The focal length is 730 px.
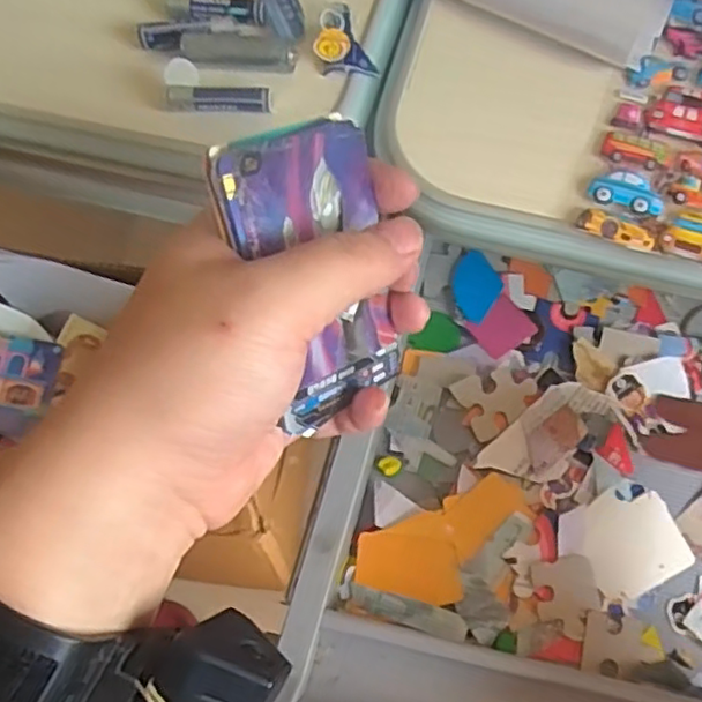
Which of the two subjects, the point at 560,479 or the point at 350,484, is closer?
the point at 350,484

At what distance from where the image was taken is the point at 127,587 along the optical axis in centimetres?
19.9

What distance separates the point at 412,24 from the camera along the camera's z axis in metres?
0.338

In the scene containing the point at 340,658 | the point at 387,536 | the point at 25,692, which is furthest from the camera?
the point at 387,536

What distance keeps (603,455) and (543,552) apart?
2.47 inches

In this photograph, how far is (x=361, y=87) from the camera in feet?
1.067

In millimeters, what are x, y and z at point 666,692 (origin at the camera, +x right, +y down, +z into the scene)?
(151, 164, 322)

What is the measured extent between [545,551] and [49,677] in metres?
0.243

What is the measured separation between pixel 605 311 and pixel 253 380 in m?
0.280

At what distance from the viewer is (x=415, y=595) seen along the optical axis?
1.138 feet

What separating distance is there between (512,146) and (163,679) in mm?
241

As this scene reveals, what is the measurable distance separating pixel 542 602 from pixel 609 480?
2.90 inches

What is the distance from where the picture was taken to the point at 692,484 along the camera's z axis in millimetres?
365

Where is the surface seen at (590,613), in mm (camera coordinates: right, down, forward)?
(119, 131, 341)

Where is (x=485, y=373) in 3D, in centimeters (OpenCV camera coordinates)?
(7.4, 1.3, 39.1)

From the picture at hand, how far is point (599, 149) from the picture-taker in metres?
0.303

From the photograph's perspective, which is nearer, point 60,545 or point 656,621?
point 60,545

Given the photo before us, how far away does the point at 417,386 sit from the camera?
0.388 meters

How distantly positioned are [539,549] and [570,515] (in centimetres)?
2.4

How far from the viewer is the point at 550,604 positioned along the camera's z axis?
1.118 ft

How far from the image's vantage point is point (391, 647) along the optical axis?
32.5cm

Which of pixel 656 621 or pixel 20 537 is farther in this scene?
pixel 656 621

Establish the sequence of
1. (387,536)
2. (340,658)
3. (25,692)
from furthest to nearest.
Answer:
(387,536) > (340,658) > (25,692)
